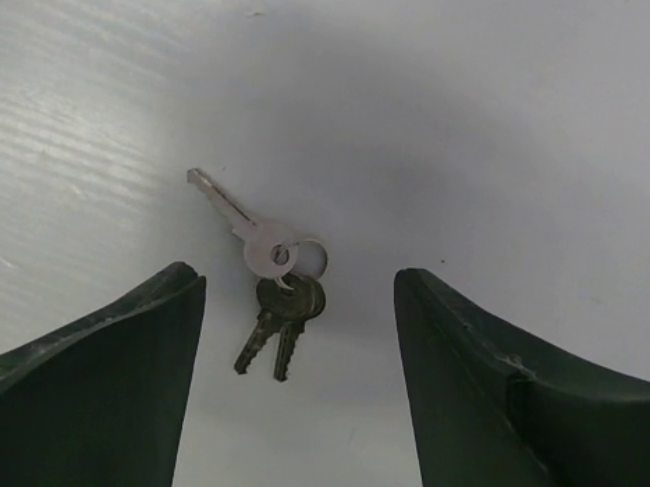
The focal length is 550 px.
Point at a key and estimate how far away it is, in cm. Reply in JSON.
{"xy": [269, 241], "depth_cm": 17.8}
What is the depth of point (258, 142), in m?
0.168
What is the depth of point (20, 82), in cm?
15.5
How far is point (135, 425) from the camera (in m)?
0.089
